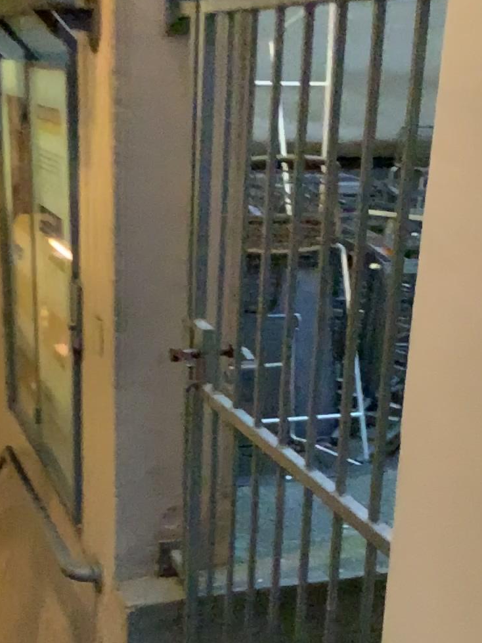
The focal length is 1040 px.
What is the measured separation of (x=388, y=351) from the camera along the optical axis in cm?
169

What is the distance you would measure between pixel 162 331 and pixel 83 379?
16.0 inches

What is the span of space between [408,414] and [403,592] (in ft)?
0.79

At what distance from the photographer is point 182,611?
8.92 feet

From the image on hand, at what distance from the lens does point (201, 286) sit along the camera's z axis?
2485 mm

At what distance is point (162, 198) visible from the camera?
2.49m

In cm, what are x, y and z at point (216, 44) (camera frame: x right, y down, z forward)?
(-6, -60, 235)

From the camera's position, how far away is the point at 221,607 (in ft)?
8.82

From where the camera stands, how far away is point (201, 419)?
2.67 metres

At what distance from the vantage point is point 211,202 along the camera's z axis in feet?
7.98

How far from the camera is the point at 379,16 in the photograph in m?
1.65

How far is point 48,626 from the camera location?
3.59 meters

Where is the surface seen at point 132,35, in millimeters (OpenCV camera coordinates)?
(-248, -645, 2437)

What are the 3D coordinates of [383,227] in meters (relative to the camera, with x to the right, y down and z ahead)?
(0.22, -0.15, 1.67)
